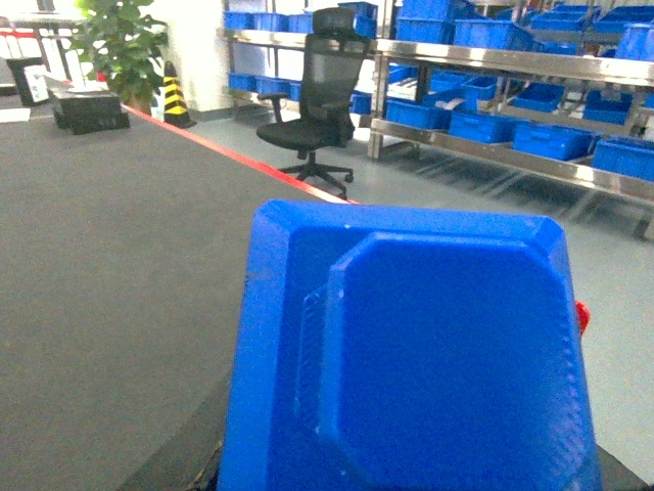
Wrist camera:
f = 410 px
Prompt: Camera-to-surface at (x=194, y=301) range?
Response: Its depth is about 46.3 centimeters.

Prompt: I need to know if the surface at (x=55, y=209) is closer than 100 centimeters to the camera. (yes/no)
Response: yes

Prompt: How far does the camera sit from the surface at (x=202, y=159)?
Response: Around 90.4 centimeters.

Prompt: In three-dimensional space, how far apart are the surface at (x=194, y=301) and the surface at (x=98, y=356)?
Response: ~11.0 centimeters

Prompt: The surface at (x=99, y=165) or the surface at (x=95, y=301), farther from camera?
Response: The surface at (x=99, y=165) is more distant.

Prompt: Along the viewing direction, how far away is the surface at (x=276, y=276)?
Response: Roughly 6.6 centimeters.

